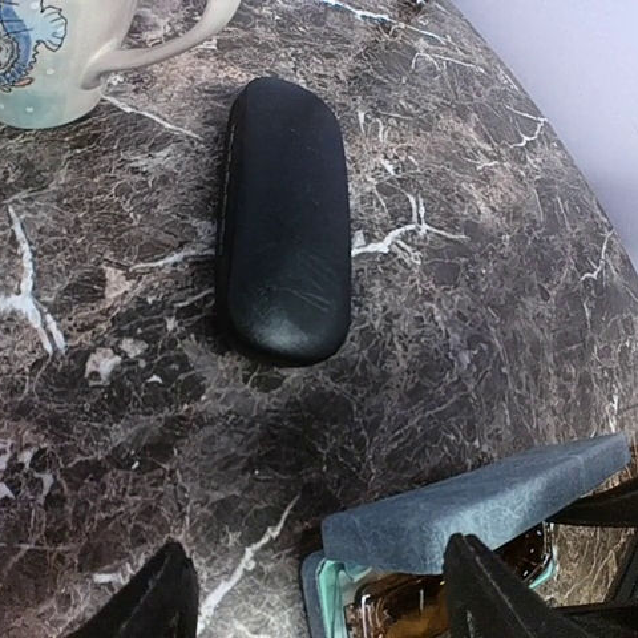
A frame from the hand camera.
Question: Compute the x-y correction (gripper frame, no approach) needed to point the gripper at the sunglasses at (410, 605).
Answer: Right: 3.8 centimeters, then down: 8.8 centimeters.

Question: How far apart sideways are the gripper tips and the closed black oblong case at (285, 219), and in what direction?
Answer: Left: 1.4 centimeters.

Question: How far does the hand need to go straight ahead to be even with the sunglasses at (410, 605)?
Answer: 3.8 centimeters.

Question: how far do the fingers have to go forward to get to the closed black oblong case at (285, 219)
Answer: 12.6 centimeters.

